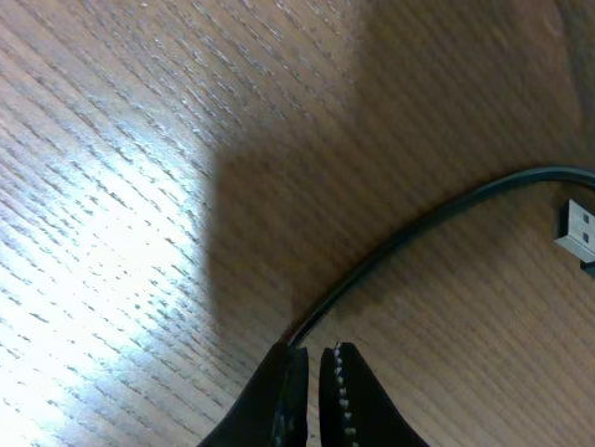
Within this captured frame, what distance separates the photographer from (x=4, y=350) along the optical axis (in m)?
0.11

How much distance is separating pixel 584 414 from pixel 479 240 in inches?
3.01

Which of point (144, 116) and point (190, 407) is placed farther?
point (190, 407)

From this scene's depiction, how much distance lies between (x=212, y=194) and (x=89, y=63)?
0.04m

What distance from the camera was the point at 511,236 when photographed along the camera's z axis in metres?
0.11

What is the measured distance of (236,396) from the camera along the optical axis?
0.12m

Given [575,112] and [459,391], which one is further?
[459,391]

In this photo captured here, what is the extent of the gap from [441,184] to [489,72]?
28 millimetres

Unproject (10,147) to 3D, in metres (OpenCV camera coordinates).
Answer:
(-0.064, -0.017, 0.092)

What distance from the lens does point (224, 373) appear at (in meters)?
0.11

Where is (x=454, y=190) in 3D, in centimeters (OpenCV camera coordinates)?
(4.0, -0.8, 10.2)

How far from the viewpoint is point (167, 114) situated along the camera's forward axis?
9.2cm

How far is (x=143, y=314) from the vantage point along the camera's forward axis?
10.6 cm

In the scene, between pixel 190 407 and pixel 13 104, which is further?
pixel 190 407

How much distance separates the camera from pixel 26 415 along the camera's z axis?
112mm

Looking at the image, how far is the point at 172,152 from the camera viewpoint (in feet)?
0.31

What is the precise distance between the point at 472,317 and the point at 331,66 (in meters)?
0.08
